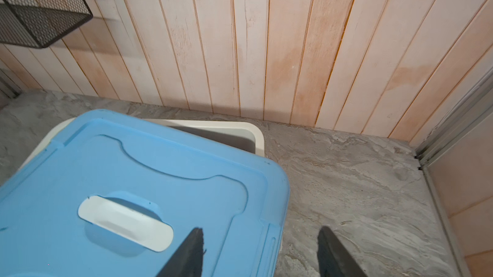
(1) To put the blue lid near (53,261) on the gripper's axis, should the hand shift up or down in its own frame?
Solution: It's down.
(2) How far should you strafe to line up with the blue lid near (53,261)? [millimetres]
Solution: I'd say 204 mm left.
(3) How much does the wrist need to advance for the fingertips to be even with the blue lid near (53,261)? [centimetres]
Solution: Around 6 cm to go.
